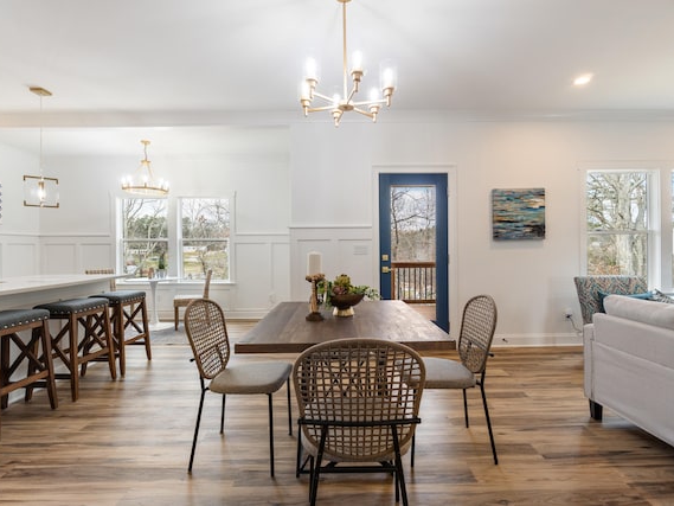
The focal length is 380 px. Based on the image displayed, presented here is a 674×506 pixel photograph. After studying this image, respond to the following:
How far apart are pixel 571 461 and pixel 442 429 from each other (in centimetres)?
72

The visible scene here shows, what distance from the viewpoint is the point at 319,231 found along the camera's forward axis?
14.9 ft

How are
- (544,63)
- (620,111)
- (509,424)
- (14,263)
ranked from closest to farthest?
(509,424) < (544,63) < (620,111) < (14,263)

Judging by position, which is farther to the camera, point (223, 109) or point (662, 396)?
point (223, 109)

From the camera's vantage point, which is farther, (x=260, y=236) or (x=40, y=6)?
(x=260, y=236)

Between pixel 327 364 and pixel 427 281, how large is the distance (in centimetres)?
615

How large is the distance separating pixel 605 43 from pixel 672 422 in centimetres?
276

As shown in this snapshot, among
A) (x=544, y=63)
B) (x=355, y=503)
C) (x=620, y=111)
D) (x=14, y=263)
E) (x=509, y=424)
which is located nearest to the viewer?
(x=355, y=503)

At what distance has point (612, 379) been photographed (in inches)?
91.5

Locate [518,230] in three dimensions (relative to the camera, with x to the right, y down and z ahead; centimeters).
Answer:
(214, -27, 447)

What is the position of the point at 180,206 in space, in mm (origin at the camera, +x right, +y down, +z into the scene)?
(-2622, -777, 6461)

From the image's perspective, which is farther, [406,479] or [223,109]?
[223,109]

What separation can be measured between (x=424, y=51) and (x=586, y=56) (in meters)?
1.39

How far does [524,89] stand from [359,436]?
3899 mm

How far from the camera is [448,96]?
13.3 feet

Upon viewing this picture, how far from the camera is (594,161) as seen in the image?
451cm

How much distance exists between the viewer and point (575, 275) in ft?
14.7

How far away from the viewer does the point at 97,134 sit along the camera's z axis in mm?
5225

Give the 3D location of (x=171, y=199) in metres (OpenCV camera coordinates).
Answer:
(-2.77, -0.89, 6.43)

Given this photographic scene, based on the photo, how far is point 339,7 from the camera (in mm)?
2510

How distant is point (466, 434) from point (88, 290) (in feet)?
12.2

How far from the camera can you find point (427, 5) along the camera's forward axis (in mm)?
2476

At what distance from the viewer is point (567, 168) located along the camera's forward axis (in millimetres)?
4499
